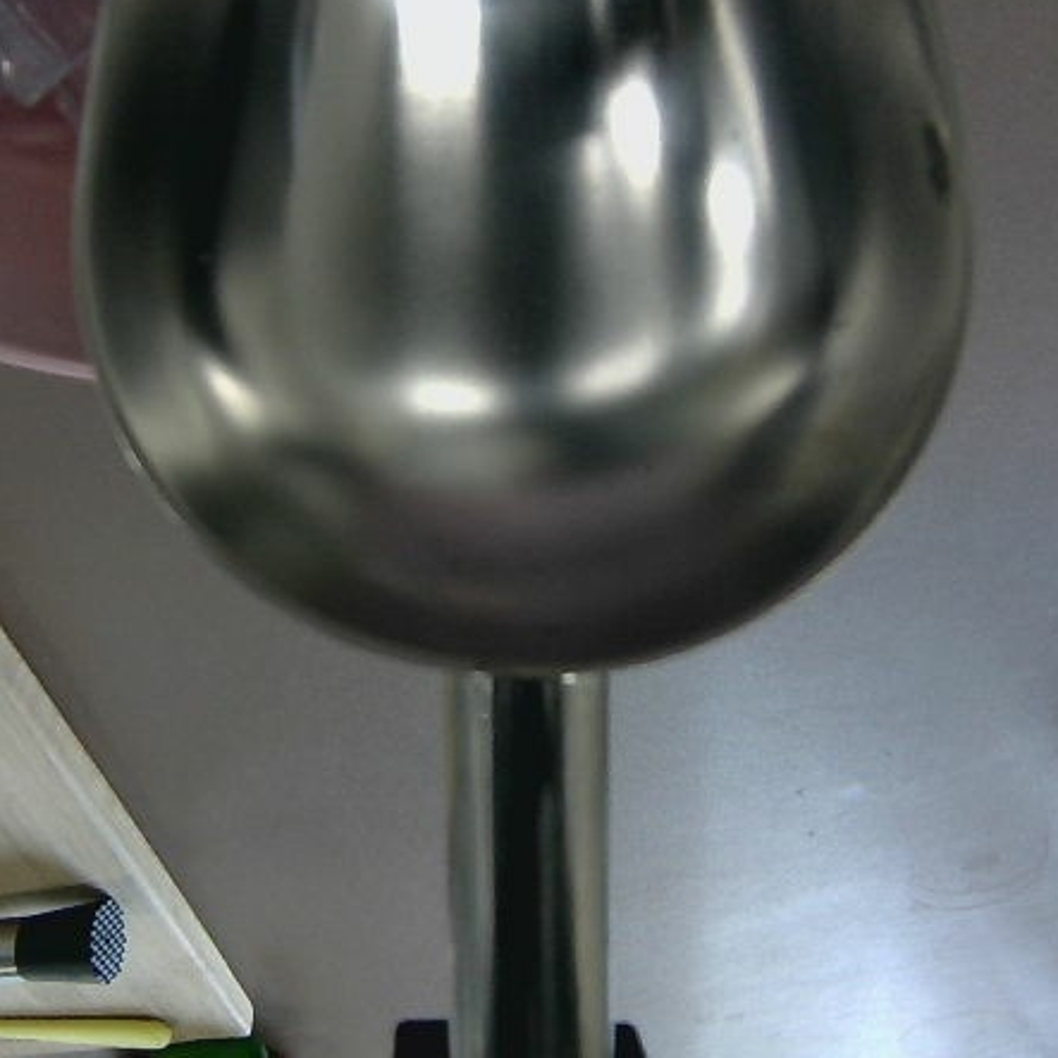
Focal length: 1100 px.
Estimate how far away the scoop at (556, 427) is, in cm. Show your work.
Actual size ≈ 9.5 cm
Endpoints: (122, 427), (927, 427)
Apparent size = 927 − 122 = 805 px
Depth = focal length × actual size ÷ apparent size = 1100 × 9.5 ÷ 805 = 13.0 cm
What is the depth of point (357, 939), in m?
0.521
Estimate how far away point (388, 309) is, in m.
0.122
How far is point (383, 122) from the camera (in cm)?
11.9
